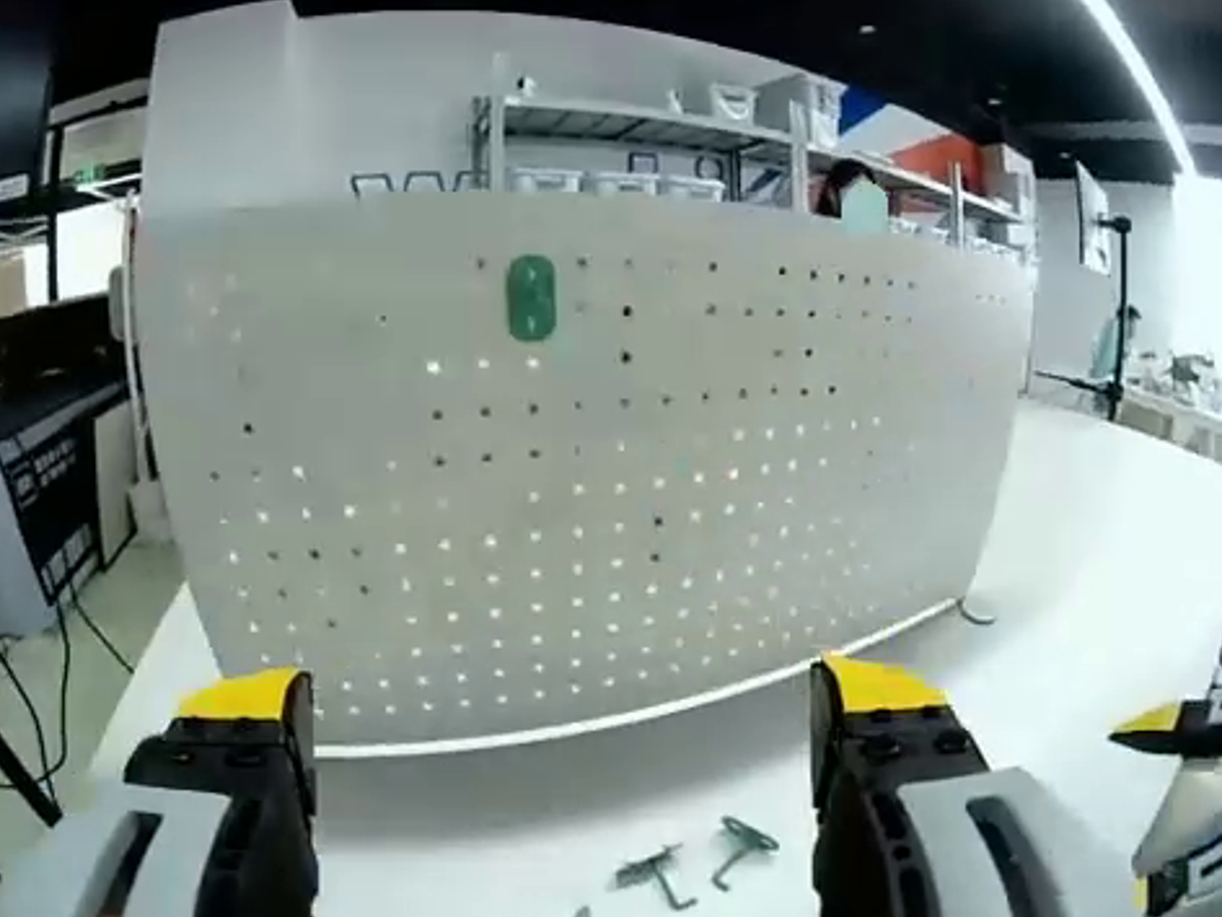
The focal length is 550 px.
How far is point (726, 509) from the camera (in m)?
0.343
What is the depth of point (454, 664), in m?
0.326
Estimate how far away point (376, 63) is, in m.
2.241
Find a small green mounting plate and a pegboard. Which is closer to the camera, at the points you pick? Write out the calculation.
Small green mounting plate: pixel (532, 281), depth ≈ 27.6 cm
Pegboard: pixel (612, 521), depth ≈ 32.4 cm
Comparison: 27.6 < 32.4
Closer to the camera: small green mounting plate
